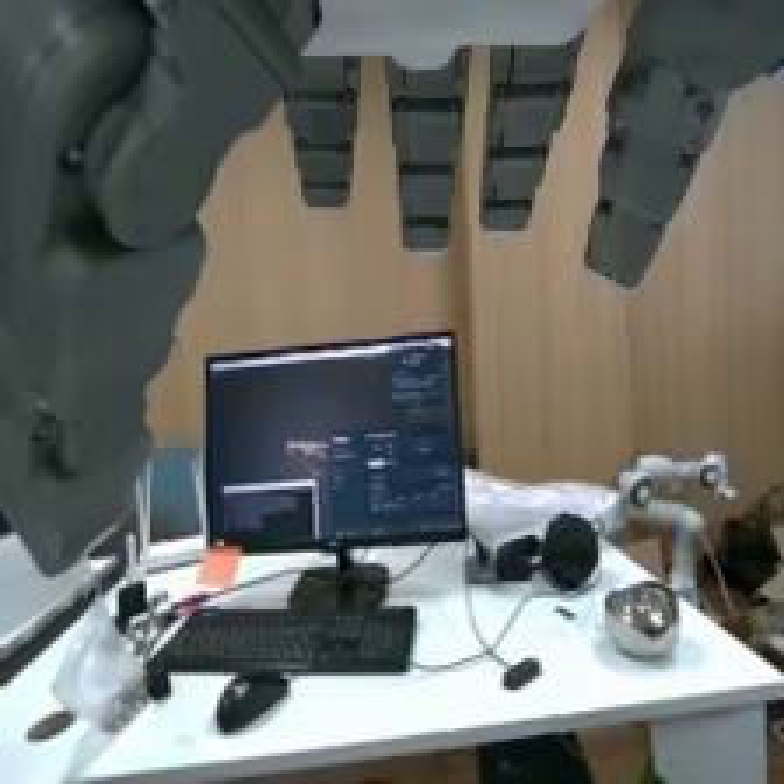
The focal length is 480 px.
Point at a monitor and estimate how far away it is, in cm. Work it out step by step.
Pixel: (344, 446)
Opposite edges: (208, 469), (460, 455)
Apparent size = √((460 − 208)² + (469 − 455)²) = 252 px
Real size ≈ 53.7 cm
Distance = focal length × real size ÷ apparent size = 480 × 53.7 ÷ 252 = 102.3 cm
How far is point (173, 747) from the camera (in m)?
0.641
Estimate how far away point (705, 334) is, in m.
2.858
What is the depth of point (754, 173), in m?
2.846
